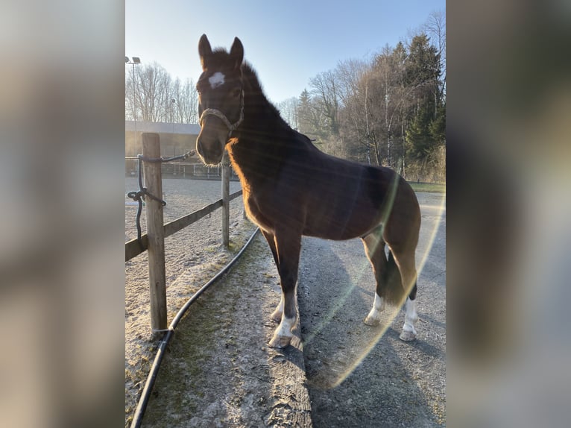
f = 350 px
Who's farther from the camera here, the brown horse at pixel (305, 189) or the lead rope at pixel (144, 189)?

The brown horse

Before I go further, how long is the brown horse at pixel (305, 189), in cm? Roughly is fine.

239 cm

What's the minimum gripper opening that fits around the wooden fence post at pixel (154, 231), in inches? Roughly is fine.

4 in

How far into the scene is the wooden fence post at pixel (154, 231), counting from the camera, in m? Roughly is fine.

2.13 m

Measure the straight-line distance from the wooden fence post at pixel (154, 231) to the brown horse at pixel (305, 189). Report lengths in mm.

1006 mm

